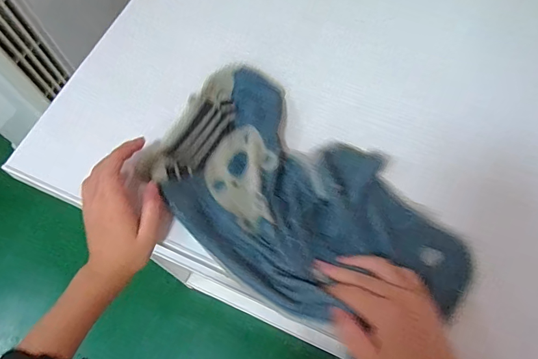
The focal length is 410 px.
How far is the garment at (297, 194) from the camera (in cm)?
40.0
